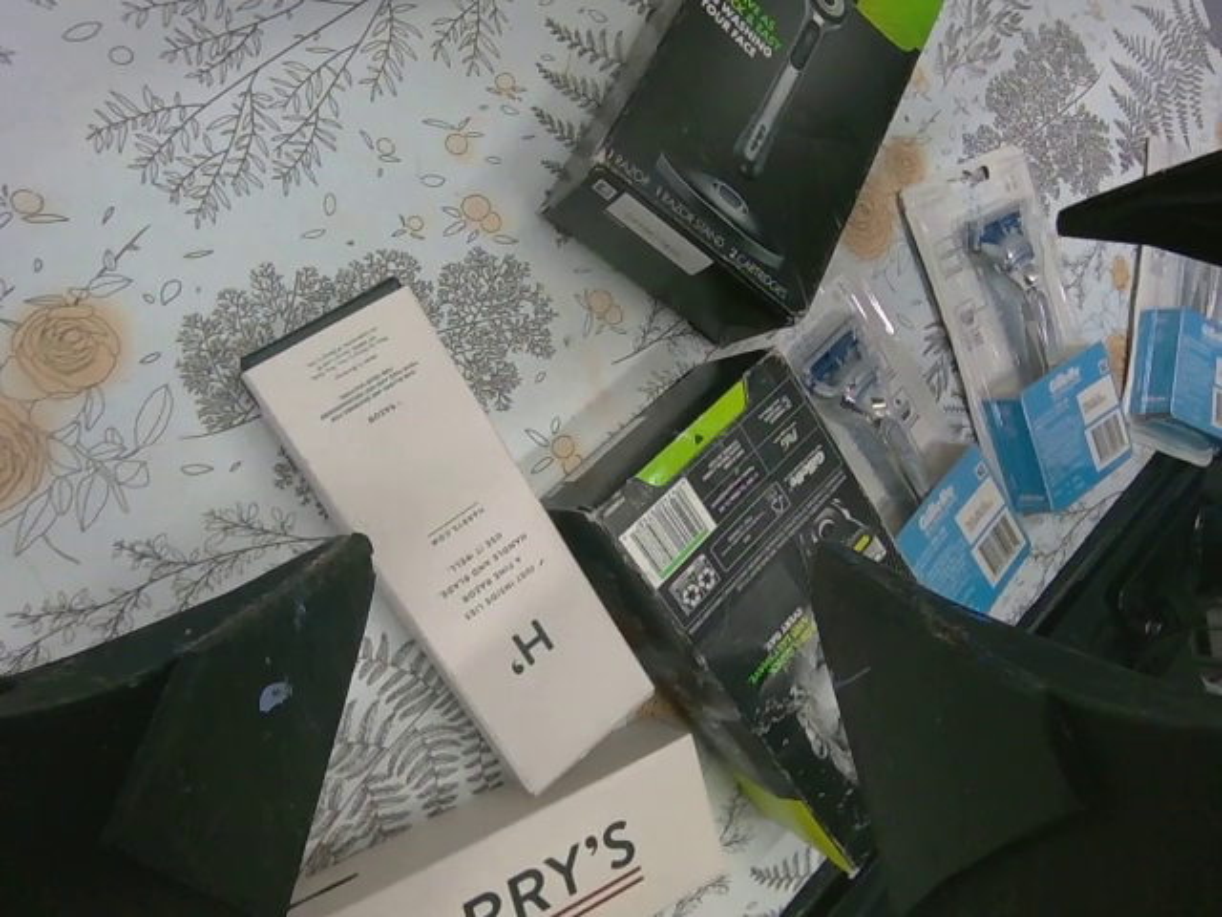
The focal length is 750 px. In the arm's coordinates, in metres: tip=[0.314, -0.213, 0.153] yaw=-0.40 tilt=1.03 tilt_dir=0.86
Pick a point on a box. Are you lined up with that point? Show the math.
Box: at (363, 392)
Going straight down, the gripper lands at: (451, 542)
Gap right in the image ≈ -0.029 m
Gap up in the image ≈ 0.045 m
Image right, in the arm's axes = (cos(yaw), sin(yaw)) = (cos(-0.40), sin(-0.40)) = (0.921, -0.389)
Image up, in the arm's axes = (-sin(yaw), cos(yaw)) = (0.389, 0.921)
Move = gap right · image right + gap up · image up = -0.029 · (0.921, -0.389) + 0.045 · (0.389, 0.921) = (-0.009, 0.053) m
Goal = tip + move = (0.314, -0.213) + (-0.009, 0.053) = (0.305, -0.160) m
Distance to move = √((-0.009)² + 0.053²) = 0.054 m
Lined up (within 0.02 m)? 0.054 ≥ 0.02, so no
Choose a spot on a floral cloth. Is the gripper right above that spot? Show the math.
Floral cloth: at (222, 167)
Going straight down, the gripper lands at: (451, 542)
Gap right in the image ≈ -0.071 m
Gap up in the image ≈ 0.122 m
Image right, in the arm's axes = (cos(yaw), sin(yaw)) = (cos(-0.40), sin(-0.40)) = (0.921, -0.389)
Image up, in the arm's axes = (-sin(yaw), cos(yaw)) = (0.389, 0.921)
Move = gap right · image right + gap up · image up = -0.071 · (0.921, -0.389) + 0.122 · (0.389, 0.921) = (-0.018, 0.140) m
Goal = tip + move = (0.314, -0.213) + (-0.018, 0.140) = (0.296, -0.073) m
Distance to move = √((-0.018)² + 0.140²) = 0.141 m
Lined up (within 0.02 m)? 0.141 ≥ 0.02, so no
